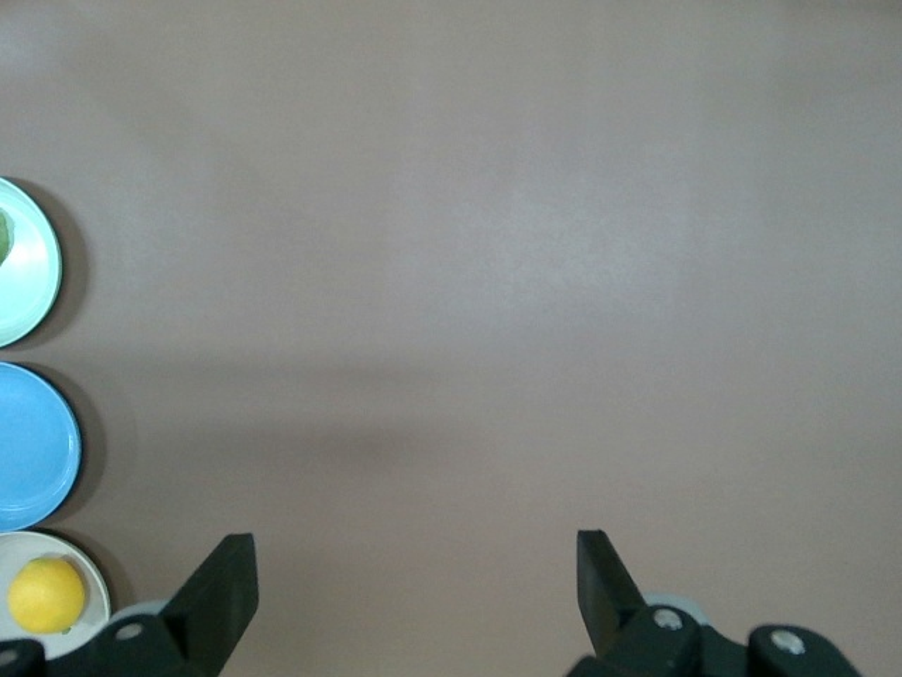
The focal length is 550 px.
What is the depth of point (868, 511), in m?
0.635
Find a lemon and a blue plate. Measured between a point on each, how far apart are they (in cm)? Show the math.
Lemon: pixel (45, 598), depth: about 60.6 cm
Blue plate: pixel (38, 429), depth: about 62.7 cm
Offset in the image plane: about 18.8 cm
Depth offset = 62.7 - 60.6 = 2.1 cm
Total distance = sqrt(offset in the image plane^2 + depth offset^2) = sqrt(18.8^2 + 2.1^2) = 18.9 cm
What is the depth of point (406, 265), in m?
0.618
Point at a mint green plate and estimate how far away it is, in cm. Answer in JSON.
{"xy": [30, 247], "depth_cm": 61.0}
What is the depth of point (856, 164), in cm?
60.1
